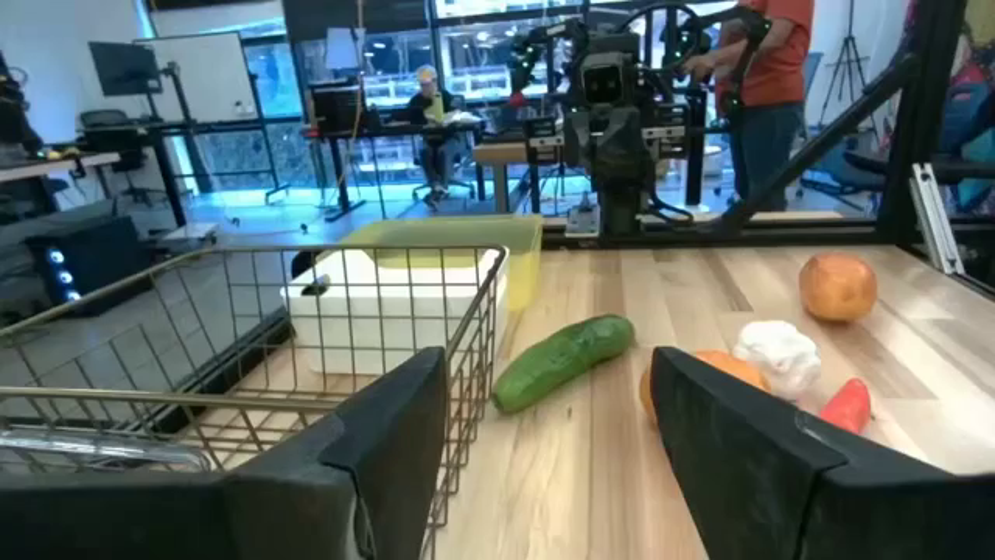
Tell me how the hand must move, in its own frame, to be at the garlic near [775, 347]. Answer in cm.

19 centimetres right, 12 centimetres down, 24 centimetres forward.

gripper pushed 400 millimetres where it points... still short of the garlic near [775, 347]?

No.

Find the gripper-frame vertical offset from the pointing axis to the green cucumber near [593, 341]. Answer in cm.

14 centimetres down.

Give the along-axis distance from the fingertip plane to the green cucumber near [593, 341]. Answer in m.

About 0.29 metres.

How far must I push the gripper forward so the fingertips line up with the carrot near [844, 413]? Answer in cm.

About 19 centimetres.

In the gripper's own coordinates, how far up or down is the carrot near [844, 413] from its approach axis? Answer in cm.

14 centimetres down.

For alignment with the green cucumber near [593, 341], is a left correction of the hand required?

No.

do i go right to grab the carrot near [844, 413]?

Yes.

